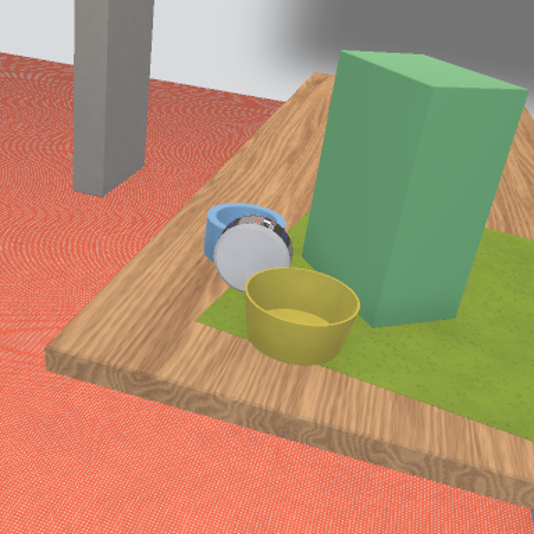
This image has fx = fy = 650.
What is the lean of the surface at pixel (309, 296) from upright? 9 deg
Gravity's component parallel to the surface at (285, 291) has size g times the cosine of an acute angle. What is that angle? 9 deg
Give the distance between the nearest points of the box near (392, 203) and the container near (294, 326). 3.6 centimeters
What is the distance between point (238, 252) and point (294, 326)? 14.4 centimeters
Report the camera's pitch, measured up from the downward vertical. 63 deg
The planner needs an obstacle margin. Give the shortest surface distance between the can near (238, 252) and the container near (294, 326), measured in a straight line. 1.3 centimeters
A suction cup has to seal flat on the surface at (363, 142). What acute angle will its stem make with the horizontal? 0 deg
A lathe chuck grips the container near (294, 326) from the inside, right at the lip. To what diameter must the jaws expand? 10.9 centimeters
